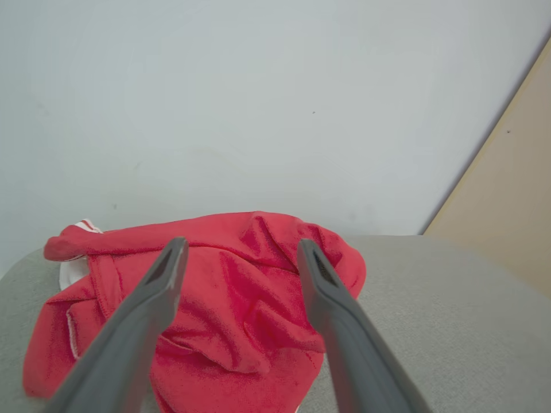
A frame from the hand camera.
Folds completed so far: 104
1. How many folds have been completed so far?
So far, 104 folds have been completed.
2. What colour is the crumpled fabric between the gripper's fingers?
Red
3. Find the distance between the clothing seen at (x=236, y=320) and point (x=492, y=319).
Straight line: 0.382 meters.
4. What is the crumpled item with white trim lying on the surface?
It looks like a piece of clothing.
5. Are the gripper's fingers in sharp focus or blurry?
The gripper's fingers are blurry.
